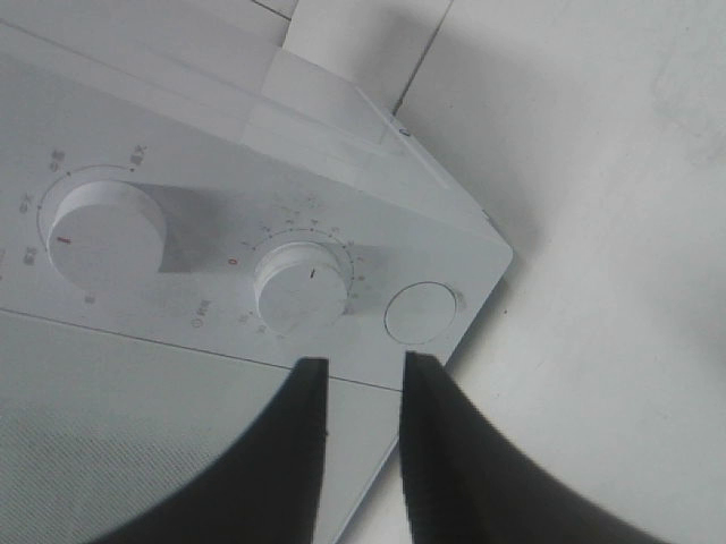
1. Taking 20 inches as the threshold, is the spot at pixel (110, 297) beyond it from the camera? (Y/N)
N
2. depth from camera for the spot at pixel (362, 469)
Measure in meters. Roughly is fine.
Roughly 0.31 meters from the viewpoint.
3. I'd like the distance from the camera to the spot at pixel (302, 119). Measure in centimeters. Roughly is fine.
Maybe 29 centimeters.
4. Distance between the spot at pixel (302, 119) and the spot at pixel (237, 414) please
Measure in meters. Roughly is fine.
It's about 0.15 meters.
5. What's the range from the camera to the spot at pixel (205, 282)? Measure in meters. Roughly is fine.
Roughly 0.23 meters from the viewpoint.
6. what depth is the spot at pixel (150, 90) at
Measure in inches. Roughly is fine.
I'd estimate 8 inches.
